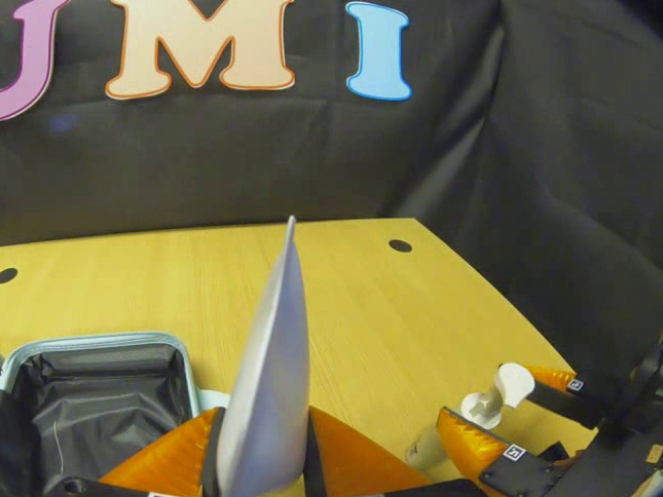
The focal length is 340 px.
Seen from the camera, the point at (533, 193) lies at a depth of 79.3 cm.
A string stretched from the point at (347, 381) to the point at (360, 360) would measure 4.3 cm.
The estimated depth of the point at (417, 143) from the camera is 75.8 cm.
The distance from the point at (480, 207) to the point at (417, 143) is 26.4 cm.
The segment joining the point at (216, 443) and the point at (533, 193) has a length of 97.0 cm.
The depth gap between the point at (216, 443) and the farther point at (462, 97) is 63.5 cm.
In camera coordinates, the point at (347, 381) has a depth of 37.9 cm.
